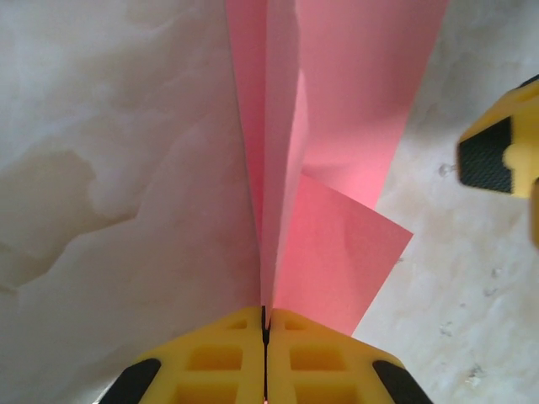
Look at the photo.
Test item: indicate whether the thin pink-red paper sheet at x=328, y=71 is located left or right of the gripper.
right
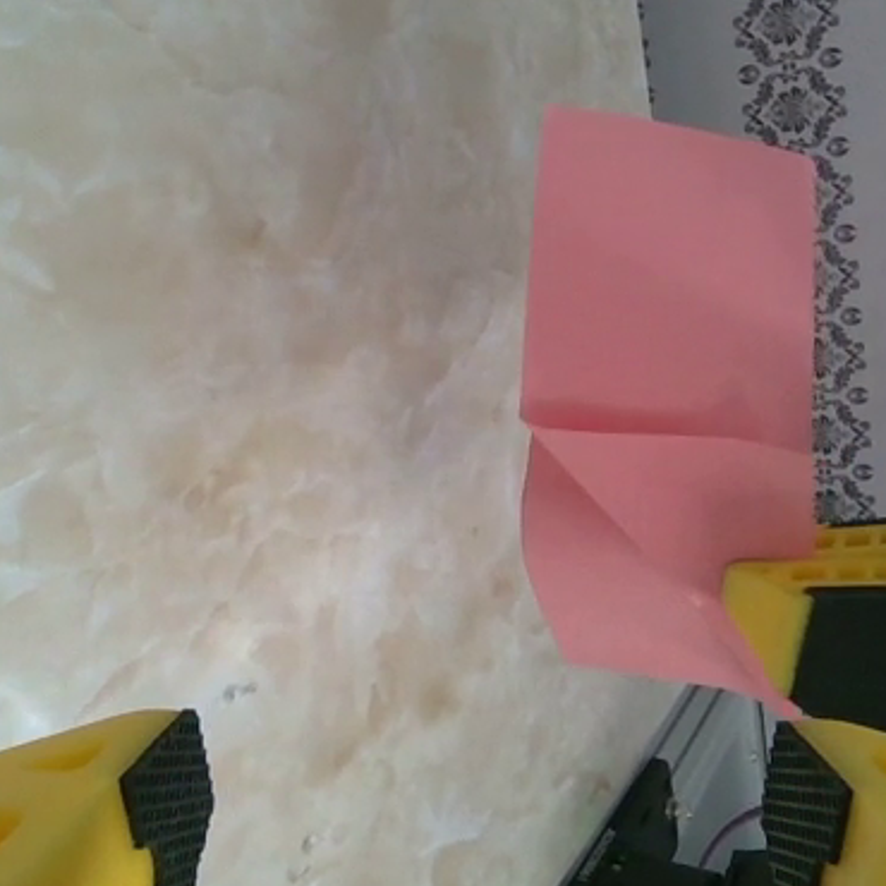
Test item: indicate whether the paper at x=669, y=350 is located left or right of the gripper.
right
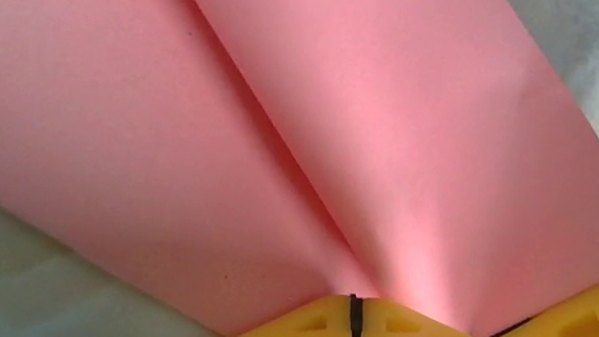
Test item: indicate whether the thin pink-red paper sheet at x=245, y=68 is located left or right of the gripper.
left
